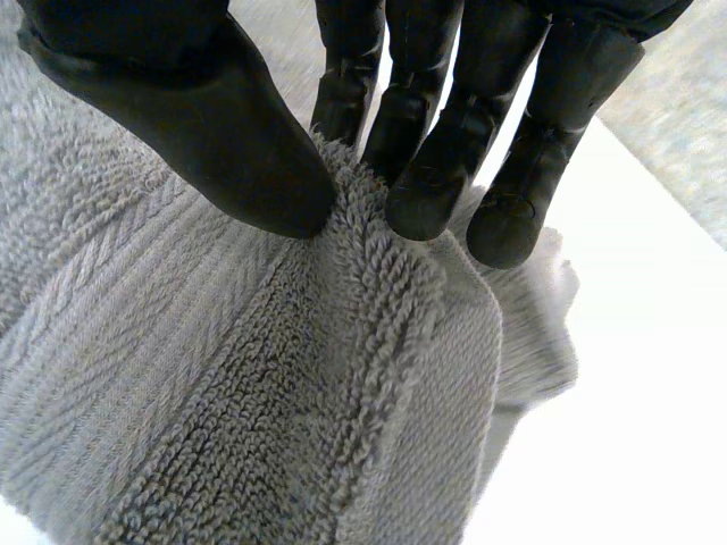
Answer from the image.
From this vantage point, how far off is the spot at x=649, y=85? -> The camera sees the spot at x=649, y=85 at a depth of 47.2 cm.
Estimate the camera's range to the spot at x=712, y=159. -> The spot at x=712, y=159 has a depth from the camera of 44.5 cm.
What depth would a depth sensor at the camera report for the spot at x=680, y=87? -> From where the picture was taken, the spot at x=680, y=87 is about 45.2 cm away.
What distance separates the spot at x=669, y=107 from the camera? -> The distance between the lens and the spot at x=669, y=107 is 46.3 cm.
